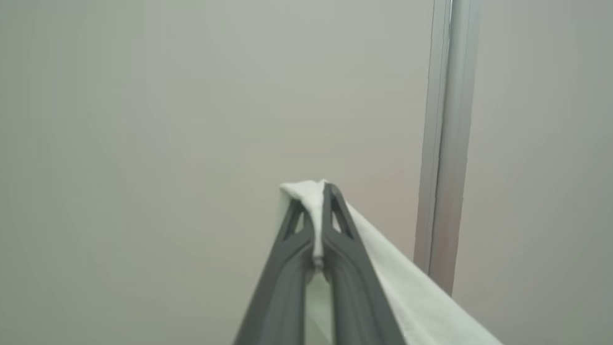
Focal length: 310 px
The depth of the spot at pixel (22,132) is 0.355 m.
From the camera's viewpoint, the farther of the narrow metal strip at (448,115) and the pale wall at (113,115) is the narrow metal strip.
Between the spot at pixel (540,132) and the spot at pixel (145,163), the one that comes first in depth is the spot at pixel (145,163).
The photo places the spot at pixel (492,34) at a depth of 0.426 m.
